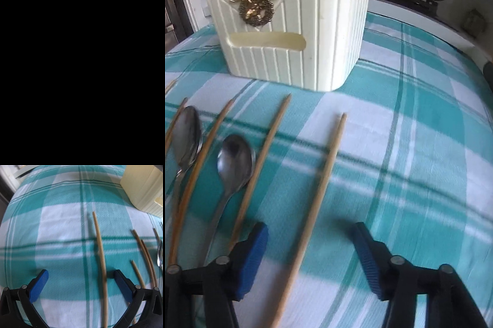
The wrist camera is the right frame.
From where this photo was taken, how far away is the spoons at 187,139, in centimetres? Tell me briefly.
The spoons at 187,139 sits 12.9 cm from the camera.
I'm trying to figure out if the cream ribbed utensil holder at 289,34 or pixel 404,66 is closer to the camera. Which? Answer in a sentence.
In the depth comparison of the cream ribbed utensil holder at 289,34 and pixel 404,66, the closer one is the cream ribbed utensil holder at 289,34.
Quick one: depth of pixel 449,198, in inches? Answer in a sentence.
The estimated depth of pixel 449,198 from the camera is 5.5 in.
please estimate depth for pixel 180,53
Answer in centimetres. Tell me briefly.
Looking through the camera, pixel 180,53 is about 26.5 cm away.
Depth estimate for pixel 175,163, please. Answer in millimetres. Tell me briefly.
The camera sees pixel 175,163 at a depth of 132 mm.
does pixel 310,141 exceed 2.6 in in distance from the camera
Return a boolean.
True
